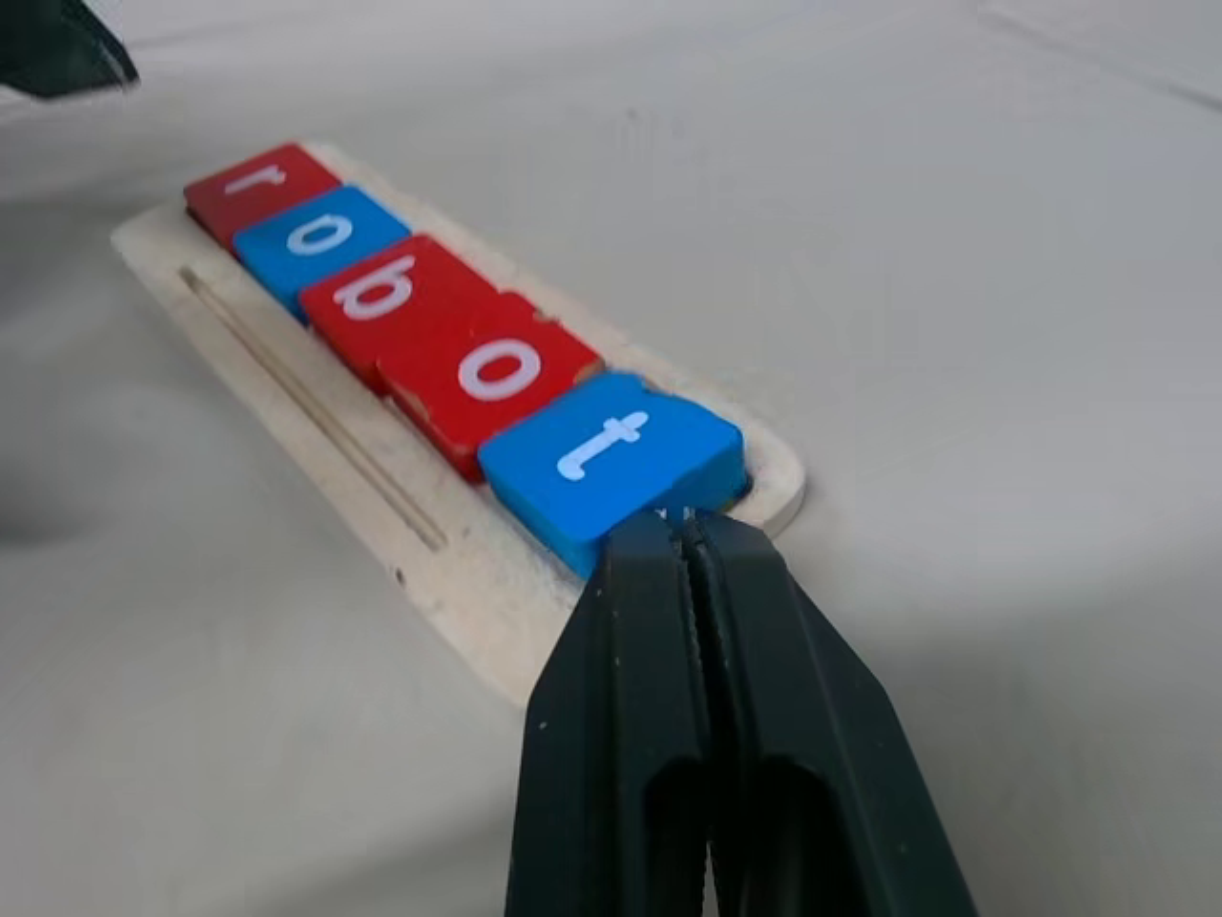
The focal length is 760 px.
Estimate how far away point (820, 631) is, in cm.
7.2
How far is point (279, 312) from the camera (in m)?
0.158
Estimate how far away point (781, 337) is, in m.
0.139
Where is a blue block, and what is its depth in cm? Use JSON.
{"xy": [617, 449], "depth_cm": 11.4}
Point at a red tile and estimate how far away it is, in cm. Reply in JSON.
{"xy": [235, 199], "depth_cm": 17.8}
